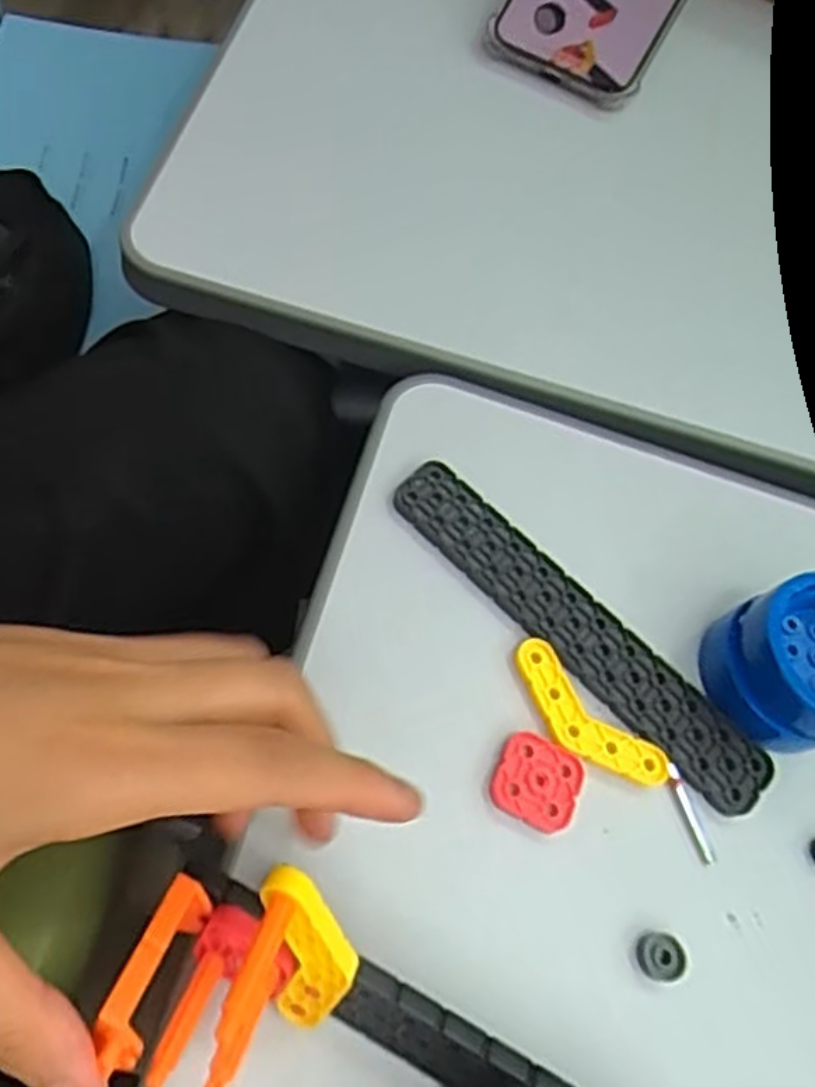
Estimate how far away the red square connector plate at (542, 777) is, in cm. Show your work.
Edges: (495, 762), (578, 803)
Actual size ≈ 2.9 cm
Size in the image = sqrt((578 - 495)^2 + (803 - 762)^2) = 93 px
Focal length ≈ 890 px
Distance from the camera = focal length * actual size / size in the image = 890 * 2.9 / 93 = 27.8 cm
